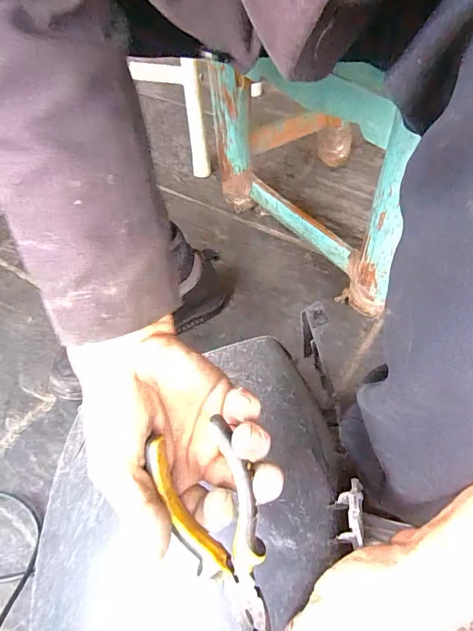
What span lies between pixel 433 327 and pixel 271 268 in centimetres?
47.6

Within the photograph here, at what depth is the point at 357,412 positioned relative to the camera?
0.348m

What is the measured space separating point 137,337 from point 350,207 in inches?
24.30

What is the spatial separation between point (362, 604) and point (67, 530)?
27.3cm

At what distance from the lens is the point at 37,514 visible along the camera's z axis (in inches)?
17.10

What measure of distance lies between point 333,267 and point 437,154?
516mm

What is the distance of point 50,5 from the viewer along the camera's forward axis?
0.671 ft

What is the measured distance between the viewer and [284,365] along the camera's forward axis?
0.384m

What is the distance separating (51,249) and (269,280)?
1.386ft

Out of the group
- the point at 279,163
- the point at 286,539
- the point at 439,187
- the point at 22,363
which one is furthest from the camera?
the point at 279,163

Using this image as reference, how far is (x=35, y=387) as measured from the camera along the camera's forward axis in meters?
0.540

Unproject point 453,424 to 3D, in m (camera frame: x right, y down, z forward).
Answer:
(0.106, 0.053, 0.194)

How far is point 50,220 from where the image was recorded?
22.7cm

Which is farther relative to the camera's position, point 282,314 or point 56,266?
point 282,314

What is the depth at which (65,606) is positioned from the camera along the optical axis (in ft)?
1.080

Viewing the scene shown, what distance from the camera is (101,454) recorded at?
232mm

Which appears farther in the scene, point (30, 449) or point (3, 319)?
point (3, 319)

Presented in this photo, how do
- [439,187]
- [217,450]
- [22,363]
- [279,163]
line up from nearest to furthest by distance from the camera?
[439,187]
[217,450]
[22,363]
[279,163]

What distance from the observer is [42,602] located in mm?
346

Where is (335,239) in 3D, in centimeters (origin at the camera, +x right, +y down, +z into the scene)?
(14.5, -11.0, 59.2)

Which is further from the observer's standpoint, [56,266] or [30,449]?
[30,449]

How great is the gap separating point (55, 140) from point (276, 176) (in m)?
0.673

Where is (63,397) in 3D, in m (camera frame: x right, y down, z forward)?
(-0.210, 0.100, 0.506)
